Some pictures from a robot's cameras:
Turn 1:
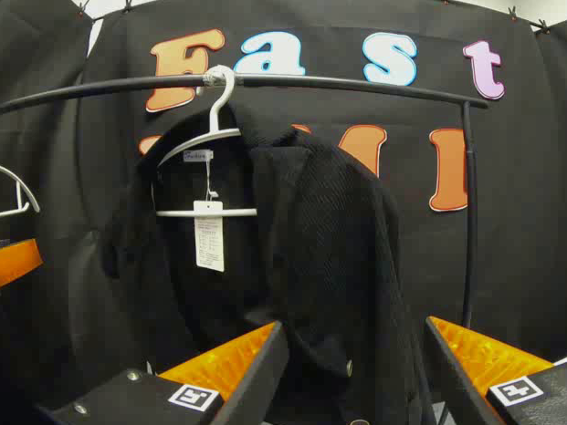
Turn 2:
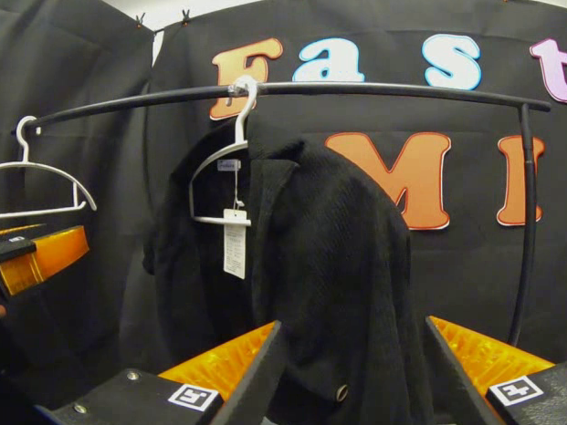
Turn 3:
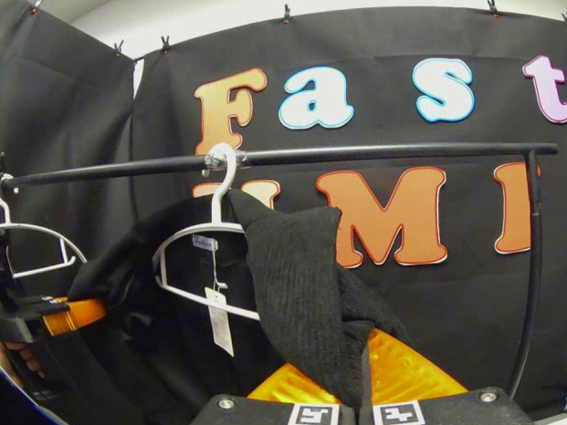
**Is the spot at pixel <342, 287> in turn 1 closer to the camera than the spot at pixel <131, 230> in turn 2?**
yes

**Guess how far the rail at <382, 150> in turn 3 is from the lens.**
12.7 inches

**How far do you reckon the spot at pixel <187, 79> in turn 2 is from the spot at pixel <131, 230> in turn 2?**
28.4 inches

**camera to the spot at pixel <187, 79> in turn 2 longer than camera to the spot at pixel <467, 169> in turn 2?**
yes

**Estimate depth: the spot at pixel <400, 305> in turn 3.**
32.6 inches

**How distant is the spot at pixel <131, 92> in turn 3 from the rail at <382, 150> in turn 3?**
45.9 inches

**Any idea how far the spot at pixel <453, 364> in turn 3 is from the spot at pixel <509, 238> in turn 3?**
22.3 inches

